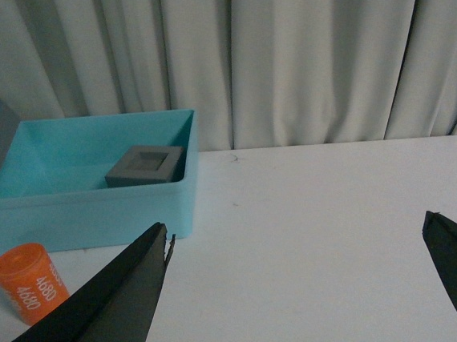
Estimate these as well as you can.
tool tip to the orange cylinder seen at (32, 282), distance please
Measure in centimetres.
33 cm
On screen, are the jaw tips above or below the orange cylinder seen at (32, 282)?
above
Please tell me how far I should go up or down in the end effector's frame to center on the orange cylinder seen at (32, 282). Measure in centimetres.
down by 20 cm
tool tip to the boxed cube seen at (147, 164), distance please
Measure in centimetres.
42 cm
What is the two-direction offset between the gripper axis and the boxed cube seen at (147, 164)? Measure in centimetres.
left by 18 cm, then down by 19 cm
